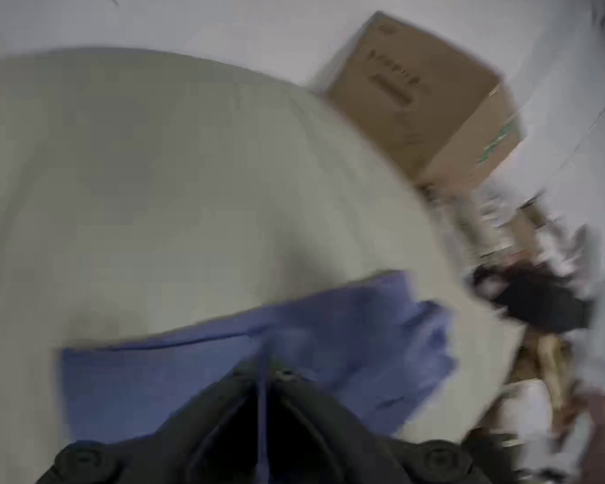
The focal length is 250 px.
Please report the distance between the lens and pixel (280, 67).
84.3cm
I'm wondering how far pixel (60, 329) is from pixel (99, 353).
4.3cm
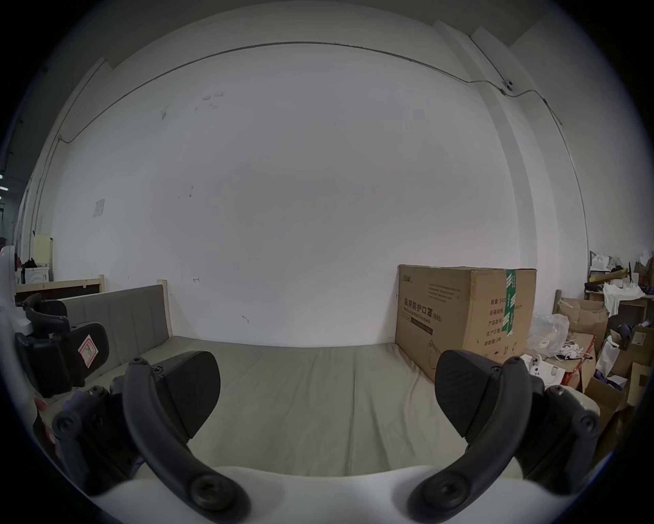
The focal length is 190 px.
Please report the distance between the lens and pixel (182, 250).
100.7cm
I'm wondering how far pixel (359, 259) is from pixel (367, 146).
74.1cm
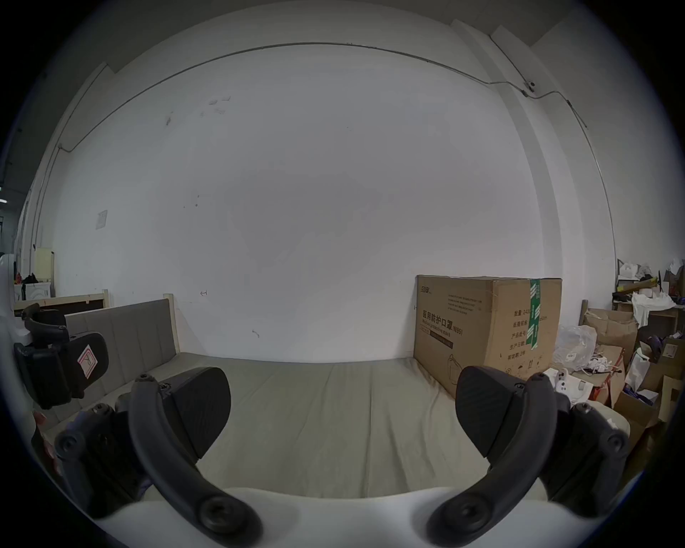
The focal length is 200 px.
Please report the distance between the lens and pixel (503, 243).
114.4cm
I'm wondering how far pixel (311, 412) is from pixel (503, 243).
154.5cm
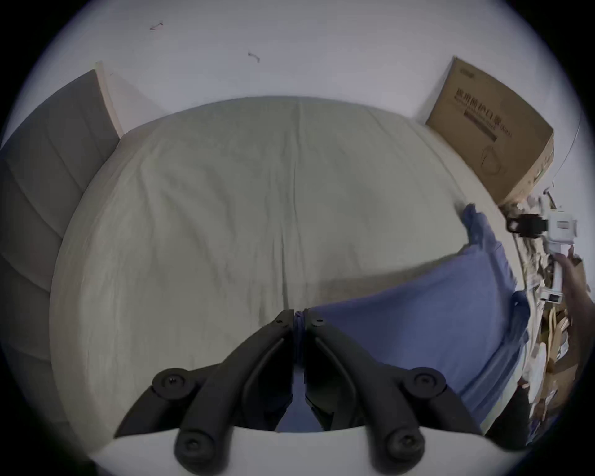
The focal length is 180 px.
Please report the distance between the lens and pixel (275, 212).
23.5cm
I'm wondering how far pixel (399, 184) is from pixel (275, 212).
25.3cm
